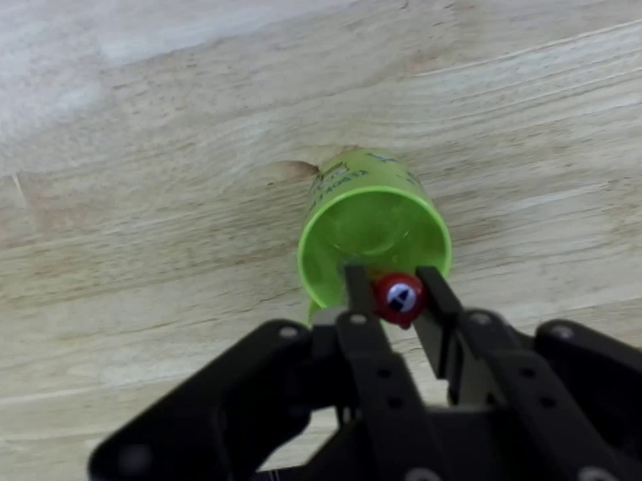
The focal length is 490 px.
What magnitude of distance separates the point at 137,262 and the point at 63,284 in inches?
2.72

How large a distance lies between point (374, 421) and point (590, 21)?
1.062ft

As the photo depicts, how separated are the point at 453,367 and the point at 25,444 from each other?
501 millimetres

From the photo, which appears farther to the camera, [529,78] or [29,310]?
[29,310]

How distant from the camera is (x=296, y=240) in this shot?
0.379 meters

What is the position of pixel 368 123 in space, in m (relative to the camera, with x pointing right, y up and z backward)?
(0.033, 0.081, -0.341)

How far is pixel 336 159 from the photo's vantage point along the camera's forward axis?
33.7 cm

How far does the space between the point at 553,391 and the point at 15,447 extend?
0.546m

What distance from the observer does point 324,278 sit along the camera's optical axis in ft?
1.005

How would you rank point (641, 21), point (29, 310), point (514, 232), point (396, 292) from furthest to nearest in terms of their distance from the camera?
1. point (29, 310)
2. point (514, 232)
3. point (641, 21)
4. point (396, 292)

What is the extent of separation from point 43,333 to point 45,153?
0.164 meters

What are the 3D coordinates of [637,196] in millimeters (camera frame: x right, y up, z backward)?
(224, 31, -356)

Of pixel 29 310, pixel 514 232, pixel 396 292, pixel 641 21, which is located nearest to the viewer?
pixel 396 292

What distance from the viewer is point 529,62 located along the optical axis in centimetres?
32.2

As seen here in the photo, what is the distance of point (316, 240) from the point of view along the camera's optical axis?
12.47 inches

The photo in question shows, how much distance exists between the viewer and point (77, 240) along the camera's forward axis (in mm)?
384

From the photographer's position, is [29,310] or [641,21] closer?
[641,21]

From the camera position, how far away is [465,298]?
1.292 ft

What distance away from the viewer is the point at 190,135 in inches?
13.71

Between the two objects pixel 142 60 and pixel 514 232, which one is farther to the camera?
pixel 514 232

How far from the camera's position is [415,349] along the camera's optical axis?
0.415 m

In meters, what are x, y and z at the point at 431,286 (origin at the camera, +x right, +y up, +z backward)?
(0.034, -0.014, -0.153)

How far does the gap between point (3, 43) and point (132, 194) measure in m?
0.129
